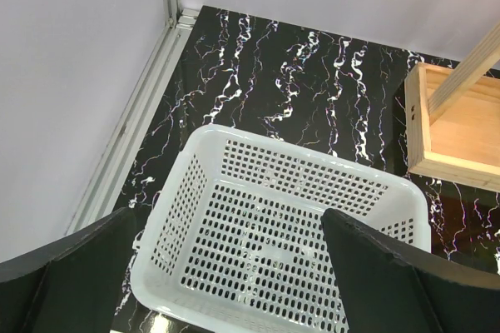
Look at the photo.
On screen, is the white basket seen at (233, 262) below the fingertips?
yes
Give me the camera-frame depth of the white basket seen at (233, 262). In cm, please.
48.9
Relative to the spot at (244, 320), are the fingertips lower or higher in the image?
higher
